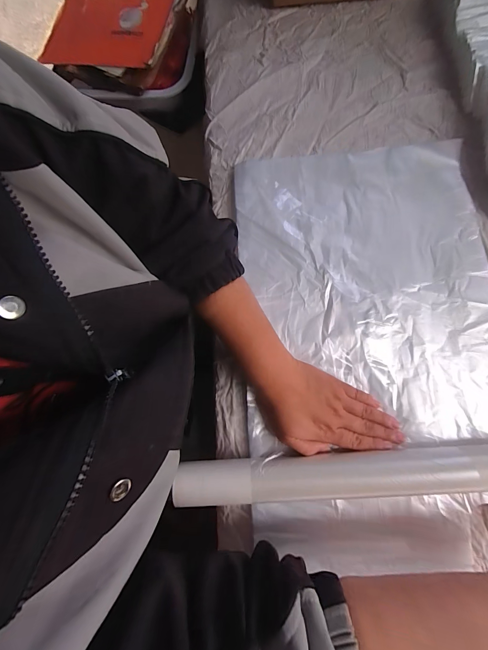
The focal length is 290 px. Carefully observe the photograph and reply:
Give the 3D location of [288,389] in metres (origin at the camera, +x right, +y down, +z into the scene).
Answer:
(0.048, 0.063, 0.319)

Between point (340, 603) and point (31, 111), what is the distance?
0.38 meters

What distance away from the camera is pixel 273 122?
0.40 meters

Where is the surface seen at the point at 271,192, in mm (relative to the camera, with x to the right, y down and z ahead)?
(39, -188, 383)

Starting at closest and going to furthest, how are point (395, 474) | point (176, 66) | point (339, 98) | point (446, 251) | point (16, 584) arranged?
point (16, 584) < point (395, 474) < point (446, 251) < point (339, 98) < point (176, 66)

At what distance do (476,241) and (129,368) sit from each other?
43.2 cm

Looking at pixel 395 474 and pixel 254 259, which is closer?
pixel 395 474

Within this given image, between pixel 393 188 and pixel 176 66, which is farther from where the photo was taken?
pixel 176 66

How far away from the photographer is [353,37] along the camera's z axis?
1.380 feet

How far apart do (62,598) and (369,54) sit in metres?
0.69

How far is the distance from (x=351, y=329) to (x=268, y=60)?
448 mm

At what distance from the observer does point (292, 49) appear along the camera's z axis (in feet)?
1.38

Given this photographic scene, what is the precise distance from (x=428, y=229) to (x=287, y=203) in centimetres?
18.8

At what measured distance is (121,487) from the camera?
0.17 meters

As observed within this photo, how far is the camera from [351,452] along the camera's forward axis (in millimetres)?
330

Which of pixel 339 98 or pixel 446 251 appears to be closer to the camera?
pixel 446 251

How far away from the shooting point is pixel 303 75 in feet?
1.36

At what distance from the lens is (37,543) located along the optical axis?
132mm

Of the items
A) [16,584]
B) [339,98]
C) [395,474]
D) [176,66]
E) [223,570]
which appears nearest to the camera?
[16,584]

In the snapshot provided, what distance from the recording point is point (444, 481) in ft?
1.01

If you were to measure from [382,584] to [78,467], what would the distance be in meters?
0.25

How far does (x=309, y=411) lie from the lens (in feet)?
1.06

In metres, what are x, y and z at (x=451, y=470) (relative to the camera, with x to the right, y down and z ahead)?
(0.206, 0.138, 0.309)
